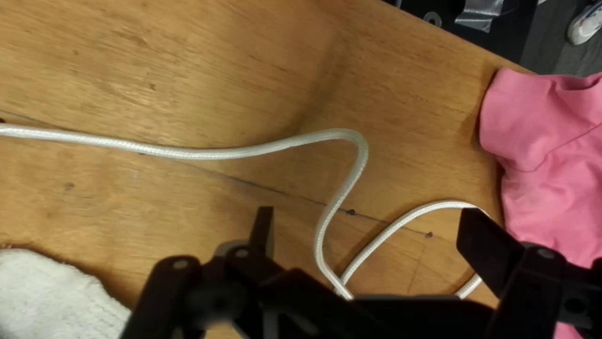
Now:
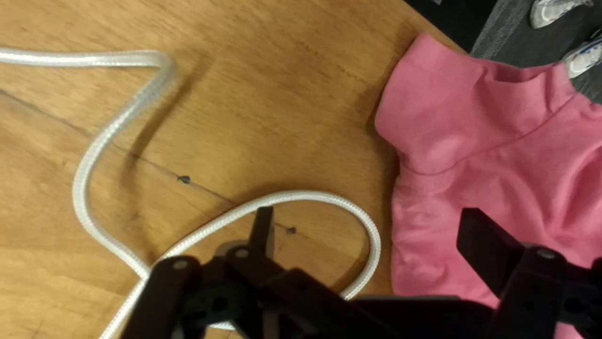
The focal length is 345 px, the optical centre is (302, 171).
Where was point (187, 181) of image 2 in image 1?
[353, 213]
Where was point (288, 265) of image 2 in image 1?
[431, 262]
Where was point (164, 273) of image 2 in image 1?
on the gripper
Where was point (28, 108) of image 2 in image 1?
[248, 186]
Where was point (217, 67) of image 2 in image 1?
[363, 127]
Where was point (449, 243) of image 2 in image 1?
[553, 220]
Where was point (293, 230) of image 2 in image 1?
[430, 234]
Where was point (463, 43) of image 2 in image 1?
[512, 56]
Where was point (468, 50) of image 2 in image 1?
[516, 61]
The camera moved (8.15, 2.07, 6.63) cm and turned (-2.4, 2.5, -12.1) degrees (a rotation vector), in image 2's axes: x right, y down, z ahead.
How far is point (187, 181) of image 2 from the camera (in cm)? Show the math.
Match in image 1: (353, 213)
Lens distortion: small
With the camera's turn undone = (353, 213) rotated by (2.4, -2.5, 12.1) degrees = (329, 206)
Parallax in x = 329 − 187 = 142 px
Pixels from centre = 329 − 302 = 27 px
Depth = (focal length × move right − pixels from centre × move ahead) ÷ parallax = (345 × 8.15 − 27 × 6.63) ÷ 142 = (2811.75 − 179.01) ÷ 142 = 2632.74 ÷ 142 = 18.5 cm
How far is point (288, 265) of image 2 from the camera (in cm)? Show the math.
Match in image 1: (431, 262)
Lens distortion: small
With the camera's turn undone = (431, 262) rotated by (2.4, -2.5, 12.1) degrees = (393, 268)
Parallax in x = 393 − 288 = 105 px
Pixels from centre = 393 − 302 = 91 px
Depth = (focal length × move right − pixels from centre × move ahead) ÷ parallax = (345 × 8.15 − 91 × 6.63) ÷ 105 = (2811.75 − 603.33) ÷ 105 = 2208.42 ÷ 105 = 21.0 cm
